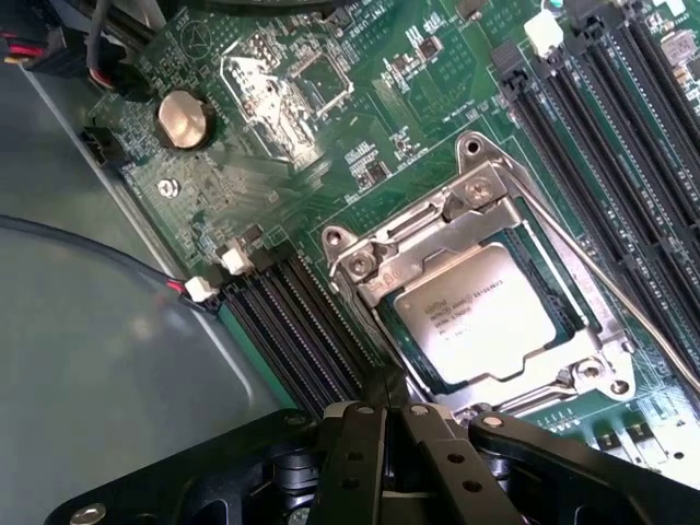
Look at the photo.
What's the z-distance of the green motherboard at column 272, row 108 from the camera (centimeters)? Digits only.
15.1
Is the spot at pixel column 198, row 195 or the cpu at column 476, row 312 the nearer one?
cpu at column 476, row 312
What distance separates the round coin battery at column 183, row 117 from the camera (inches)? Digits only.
6.1
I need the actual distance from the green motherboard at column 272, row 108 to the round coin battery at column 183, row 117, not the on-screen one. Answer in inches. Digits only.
1.3
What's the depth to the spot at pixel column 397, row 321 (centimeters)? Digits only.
15.6
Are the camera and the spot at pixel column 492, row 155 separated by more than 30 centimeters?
no
